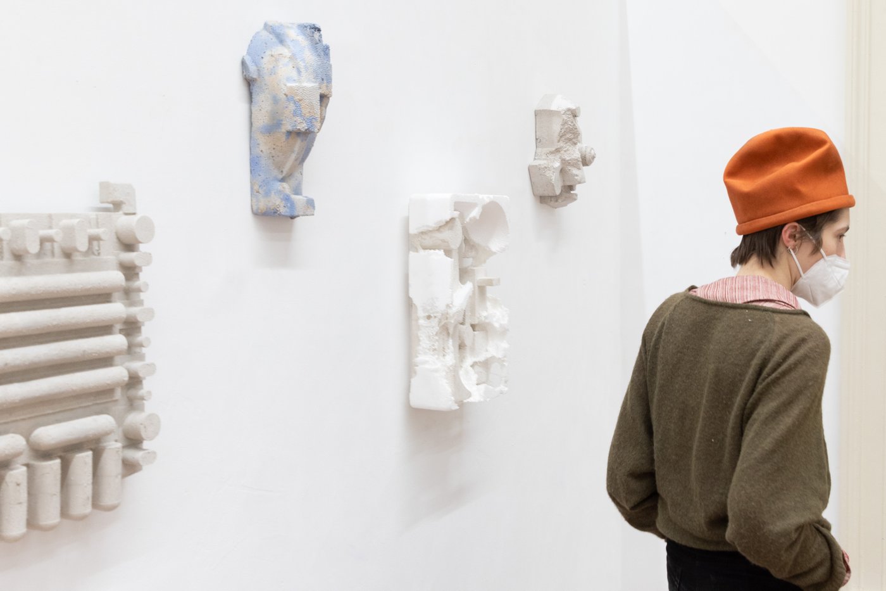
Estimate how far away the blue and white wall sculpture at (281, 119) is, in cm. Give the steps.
Opposite edges: (286, 23), (286, 216)
Actual size ≈ 38.4 cm
Size in pixels = 216 - 23 = 193 px
Focal length ≈ 910 px
Depth = focal length · actual size / size in pixels = 910 · 38.4 / 193 = 181.1 cm
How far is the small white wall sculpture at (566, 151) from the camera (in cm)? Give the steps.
Opposite edges: (567, 98), (554, 208)
Actual size ≈ 36.4 cm
Size in pixels = √((567 - 554)² + (208 - 98)²) = 111 px
Depth = focal length · actual size / size in pixels = 910 · 36.4 / 111 = 298.4 cm
